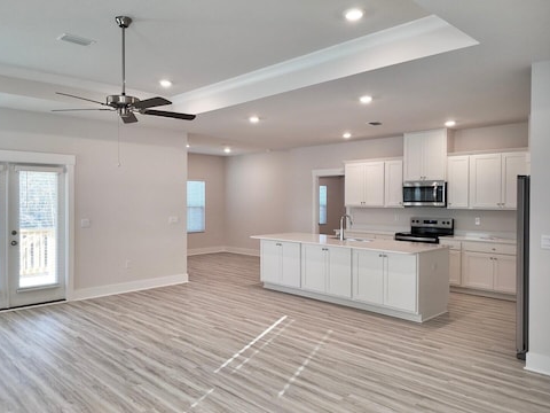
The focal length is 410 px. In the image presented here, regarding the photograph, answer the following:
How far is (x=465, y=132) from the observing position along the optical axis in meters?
7.29

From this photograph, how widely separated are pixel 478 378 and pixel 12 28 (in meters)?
5.00

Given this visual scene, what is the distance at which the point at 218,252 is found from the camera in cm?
1131

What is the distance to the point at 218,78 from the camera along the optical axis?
16.7 ft

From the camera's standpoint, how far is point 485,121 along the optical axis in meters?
6.55

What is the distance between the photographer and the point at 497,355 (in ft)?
13.5

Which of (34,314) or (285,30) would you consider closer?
(285,30)

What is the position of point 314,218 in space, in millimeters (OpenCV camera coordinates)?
(884, 273, 9477)

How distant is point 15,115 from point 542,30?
5.90 meters

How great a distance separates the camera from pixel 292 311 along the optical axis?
551cm

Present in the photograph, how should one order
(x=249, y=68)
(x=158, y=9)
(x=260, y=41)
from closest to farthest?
(x=158, y=9), (x=260, y=41), (x=249, y=68)

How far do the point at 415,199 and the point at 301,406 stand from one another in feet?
17.1

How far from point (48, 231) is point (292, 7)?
4.66 meters

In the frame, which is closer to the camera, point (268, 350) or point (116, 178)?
point (268, 350)

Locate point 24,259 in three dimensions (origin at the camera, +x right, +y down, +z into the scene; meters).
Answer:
(-3.49, 0.74, 5.53)

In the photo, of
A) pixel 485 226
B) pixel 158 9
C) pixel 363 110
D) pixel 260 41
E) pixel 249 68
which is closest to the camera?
pixel 158 9

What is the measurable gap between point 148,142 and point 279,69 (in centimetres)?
308

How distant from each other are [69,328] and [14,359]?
0.93 meters

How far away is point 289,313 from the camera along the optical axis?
212 inches

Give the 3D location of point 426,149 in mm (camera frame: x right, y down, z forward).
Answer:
(2583, -972, 7267)

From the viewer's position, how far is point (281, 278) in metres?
6.50

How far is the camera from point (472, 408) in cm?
303
